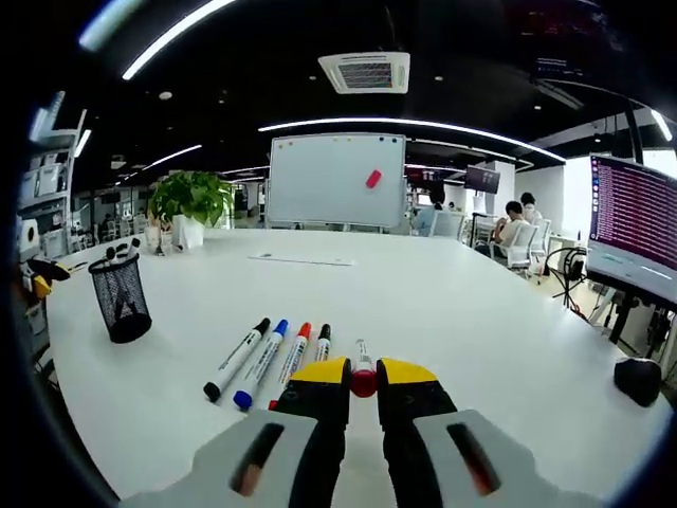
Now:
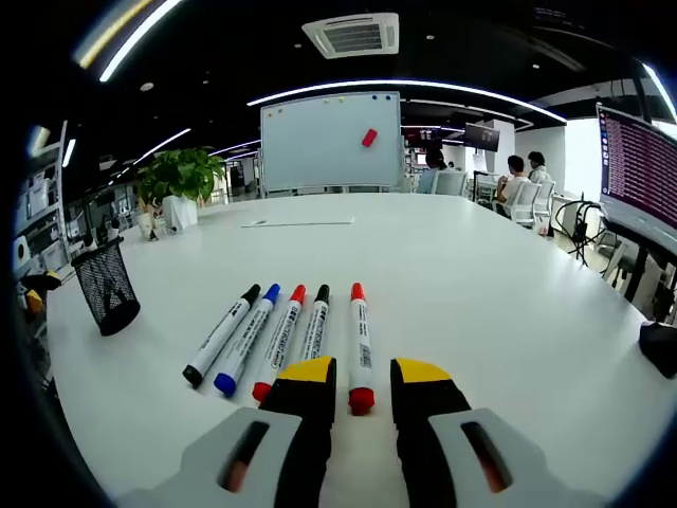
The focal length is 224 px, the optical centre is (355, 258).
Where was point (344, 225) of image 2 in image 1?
[345, 267]
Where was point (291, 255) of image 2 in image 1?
[297, 293]
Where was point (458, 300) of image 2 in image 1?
[443, 343]
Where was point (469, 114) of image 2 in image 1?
[471, 155]
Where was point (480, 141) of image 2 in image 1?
[481, 183]
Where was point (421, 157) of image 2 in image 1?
[422, 197]
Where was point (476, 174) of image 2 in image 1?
[475, 215]
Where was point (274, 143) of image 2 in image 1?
[282, 175]
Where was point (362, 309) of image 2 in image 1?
[362, 345]
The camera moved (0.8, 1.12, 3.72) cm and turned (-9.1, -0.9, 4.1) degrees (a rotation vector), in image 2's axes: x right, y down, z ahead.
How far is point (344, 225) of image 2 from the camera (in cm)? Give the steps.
Match in image 1: (345, 267)
Lens distortion: small
With the camera's turn undone = (345, 267) rotated by (9.1, 0.9, -4.1) degrees = (348, 232)
Disparity in y = 232 − 225 = 7 px, too small to triangulate
Depth ≈ 47.9 cm
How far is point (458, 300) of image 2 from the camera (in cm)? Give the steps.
Match in image 1: (443, 343)
Lens distortion: too large to triangulate
Depth ≈ 20.3 cm
